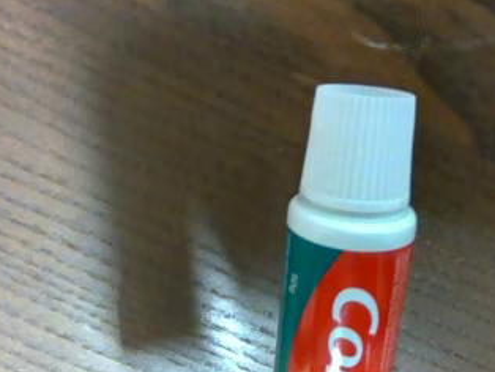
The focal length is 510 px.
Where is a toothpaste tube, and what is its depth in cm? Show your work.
Position in the image: (350, 212)
Edge pixels: (284, 296), (401, 309)
Apparent span = √((401 − 284)² + (309 − 296)²) = 118 px
Real span ≈ 2.0 cm
Distance = focal length × real span / apparent span = 510 × 2.0 / 118 = 8.6 cm
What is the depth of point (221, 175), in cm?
9.8
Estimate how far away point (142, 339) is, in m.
0.110
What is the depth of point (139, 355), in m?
0.112
